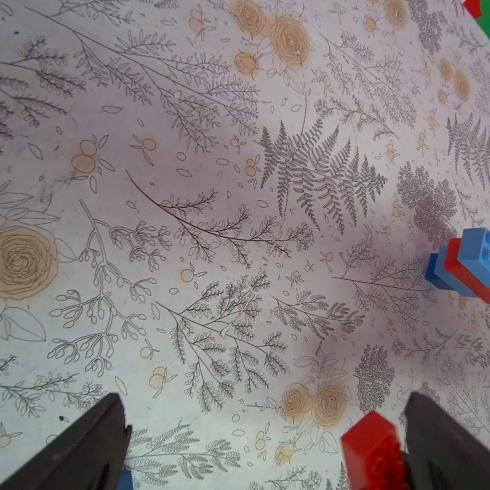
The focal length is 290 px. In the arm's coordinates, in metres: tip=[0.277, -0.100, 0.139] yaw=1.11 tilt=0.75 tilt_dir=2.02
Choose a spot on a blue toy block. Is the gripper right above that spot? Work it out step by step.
Blue toy block: at (486, 258)
Spot straight below the gripper: (181, 332)
Error right in the picture: about 0.252 m
Error up in the picture: about 0.049 m
Picture right, in the arm's axes = (cos(yaw), sin(yaw)) = (cos(1.11), sin(1.11)) = (0.445, 0.896)
Picture up, in the arm's axes = (-sin(yaw), cos(yaw)) = (-0.896, 0.445)
Move = error right * picture right + error up * picture up = 0.252 * (0.445, 0.896) + 0.049 * (-0.896, 0.445) = (0.068, 0.248) m
New position = tip + move = (0.277, -0.100) + (0.068, 0.248) = (0.345, 0.148) m
Length of the move = sqrt(0.068^2 + 0.248^2) = 0.257 m
Lined up (within 0.02 m)? 0.257 >= 0.02, so no
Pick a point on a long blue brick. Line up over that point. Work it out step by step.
Long blue brick: at (433, 278)
Spot straight below the gripper: (181, 332)
Error right in the picture: about 0.288 m
Error up in the picture: about 0.030 m
Picture right, in the arm's axes = (cos(yaw), sin(yaw)) = (cos(1.11), sin(1.11)) = (0.445, 0.896)
Picture up, in the arm's axes = (-sin(yaw), cos(yaw)) = (-0.896, 0.445)
Move = error right * picture right + error up * picture up = 0.288 * (0.445, 0.896) + 0.030 * (-0.896, 0.445) = (0.101, 0.271) m
New position = tip + move = (0.277, -0.100) + (0.101, 0.271) = (0.378, 0.171) m
Length of the move = sqrt(0.101^2 + 0.271^2) = 0.289 m
Already lined up (within 0.02 m)? 0.289 >= 0.02, so no
